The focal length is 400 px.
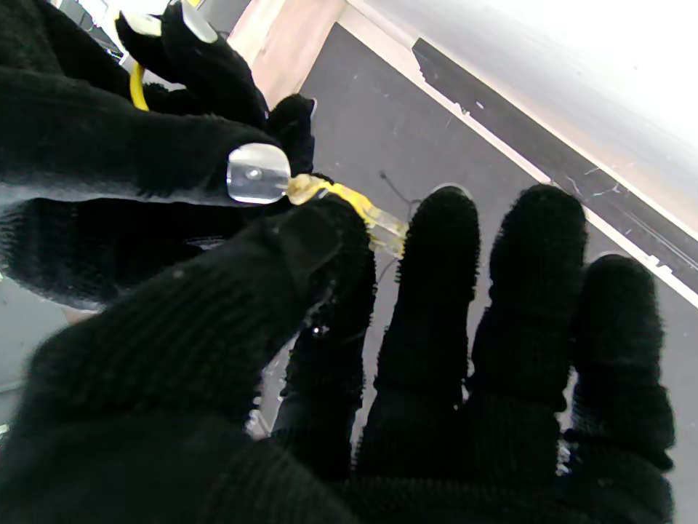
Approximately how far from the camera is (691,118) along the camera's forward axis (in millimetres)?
269

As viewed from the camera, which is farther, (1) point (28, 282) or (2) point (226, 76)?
(2) point (226, 76)

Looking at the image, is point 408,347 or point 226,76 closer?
point 408,347

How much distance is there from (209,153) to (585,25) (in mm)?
285

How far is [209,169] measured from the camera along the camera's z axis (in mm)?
100

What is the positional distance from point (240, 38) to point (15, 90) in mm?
878

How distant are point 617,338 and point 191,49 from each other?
0.17m

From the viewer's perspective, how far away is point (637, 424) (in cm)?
9.1

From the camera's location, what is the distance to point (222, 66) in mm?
154

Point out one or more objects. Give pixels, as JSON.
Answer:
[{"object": "clear plug", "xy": [384, 227]}]

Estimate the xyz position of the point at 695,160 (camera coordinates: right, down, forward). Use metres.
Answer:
(0.306, -0.090, 0.325)

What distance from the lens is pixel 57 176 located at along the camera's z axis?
0.292 ft

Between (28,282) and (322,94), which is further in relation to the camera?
(322,94)

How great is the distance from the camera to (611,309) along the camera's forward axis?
0.09 m

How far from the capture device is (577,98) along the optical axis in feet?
1.26

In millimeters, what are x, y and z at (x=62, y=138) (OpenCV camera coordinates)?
(-59, -25, 87)

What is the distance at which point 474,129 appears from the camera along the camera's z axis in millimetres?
599

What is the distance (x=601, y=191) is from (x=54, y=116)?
1.921 ft
